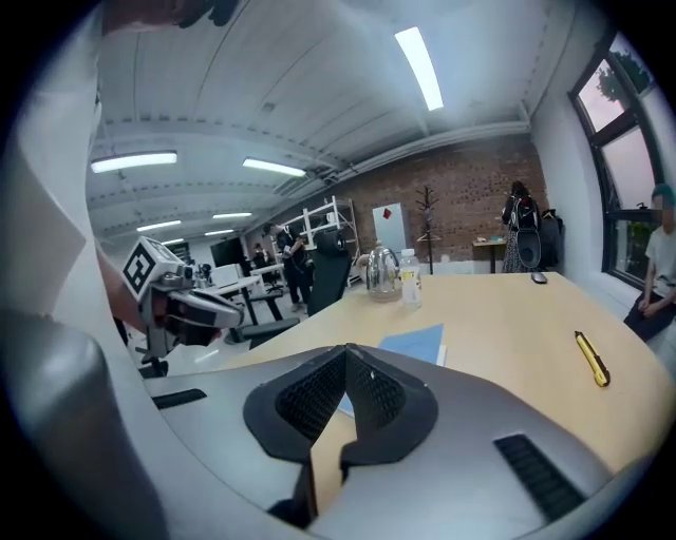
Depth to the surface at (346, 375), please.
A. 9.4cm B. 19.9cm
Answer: A
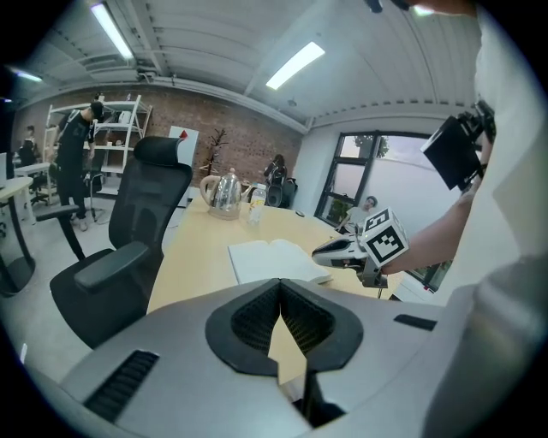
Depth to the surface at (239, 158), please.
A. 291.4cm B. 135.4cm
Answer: A
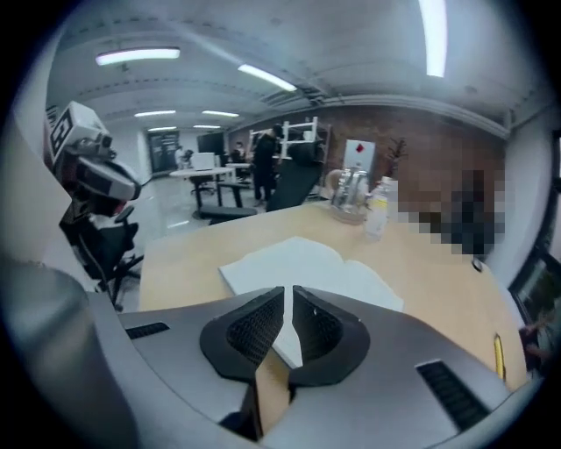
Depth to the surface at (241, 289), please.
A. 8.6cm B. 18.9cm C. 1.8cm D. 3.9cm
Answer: B
